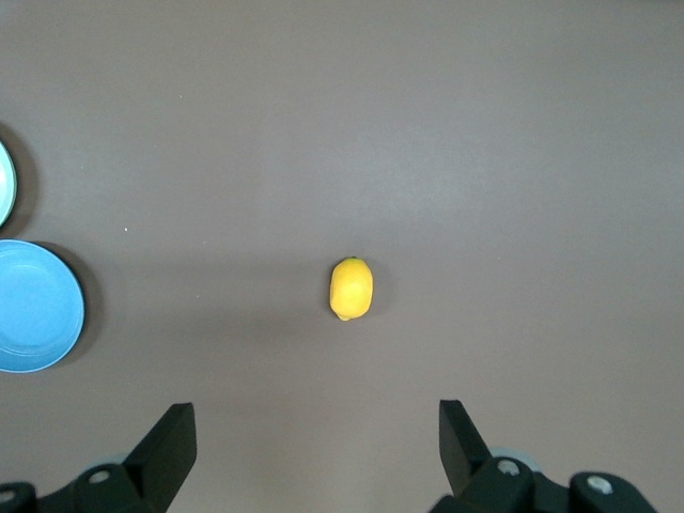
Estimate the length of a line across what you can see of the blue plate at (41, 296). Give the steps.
Real size ≈ 18.0 cm
Opposite edges: (42, 248), (42, 368)
Apparent size = 368 − 248 = 120 px
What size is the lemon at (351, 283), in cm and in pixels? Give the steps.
Real size ≈ 8.4 cm
Opposite edges: (351, 258), (351, 319)
Apparent size = 319 − 258 = 61 px
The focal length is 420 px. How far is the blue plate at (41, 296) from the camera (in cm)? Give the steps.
Depth = focal length × real size ÷ apparent size = 420 × 18.0 ÷ 120 = 63.0 cm
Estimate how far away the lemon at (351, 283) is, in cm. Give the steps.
Depth = focal length × real size ÷ apparent size = 420 × 8.4 ÷ 61 = 57.8 cm
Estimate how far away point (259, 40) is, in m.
0.579
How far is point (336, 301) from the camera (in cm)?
57.0
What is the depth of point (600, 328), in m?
0.630
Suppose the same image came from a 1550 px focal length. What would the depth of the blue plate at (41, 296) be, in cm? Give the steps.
Depth = focal length × real size ÷ apparent size = 1550 × 18.0 ÷ 120 = 232.5 cm
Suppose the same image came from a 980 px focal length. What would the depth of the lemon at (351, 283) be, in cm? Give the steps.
Depth = focal length × real size ÷ apparent size = 980 × 8.4 ÷ 61 = 135.0 cm
